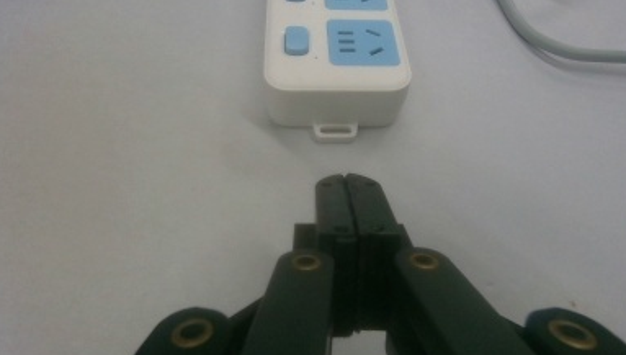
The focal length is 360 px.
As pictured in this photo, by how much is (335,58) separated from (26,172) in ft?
0.514

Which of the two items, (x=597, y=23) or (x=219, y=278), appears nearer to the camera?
(x=219, y=278)

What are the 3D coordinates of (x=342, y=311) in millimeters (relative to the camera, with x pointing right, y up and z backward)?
(7, -30, -80)

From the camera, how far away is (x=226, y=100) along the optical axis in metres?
0.195

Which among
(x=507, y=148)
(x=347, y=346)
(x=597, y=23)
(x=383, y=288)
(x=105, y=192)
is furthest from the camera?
(x=597, y=23)

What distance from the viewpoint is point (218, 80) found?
0.662 feet

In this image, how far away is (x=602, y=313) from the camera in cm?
14.8

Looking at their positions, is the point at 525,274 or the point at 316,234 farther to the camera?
the point at 525,274

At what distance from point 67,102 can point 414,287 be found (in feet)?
0.668

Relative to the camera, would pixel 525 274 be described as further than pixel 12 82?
No

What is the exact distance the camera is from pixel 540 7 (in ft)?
0.829

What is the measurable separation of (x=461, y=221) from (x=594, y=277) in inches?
2.38

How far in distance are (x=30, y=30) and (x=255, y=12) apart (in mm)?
137

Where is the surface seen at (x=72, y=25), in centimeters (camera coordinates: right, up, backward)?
(-14.9, 9.4, -21.9)

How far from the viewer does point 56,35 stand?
214mm

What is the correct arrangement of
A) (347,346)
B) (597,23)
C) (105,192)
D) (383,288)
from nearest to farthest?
(383,288)
(347,346)
(105,192)
(597,23)

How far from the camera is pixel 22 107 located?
0.186 metres

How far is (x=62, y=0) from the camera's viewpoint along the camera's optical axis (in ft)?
0.754

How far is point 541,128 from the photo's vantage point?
0.645ft

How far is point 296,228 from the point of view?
93 millimetres

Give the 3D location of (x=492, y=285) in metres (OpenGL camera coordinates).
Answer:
(0.077, -0.046, -0.151)

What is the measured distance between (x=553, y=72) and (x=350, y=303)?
21.9 cm
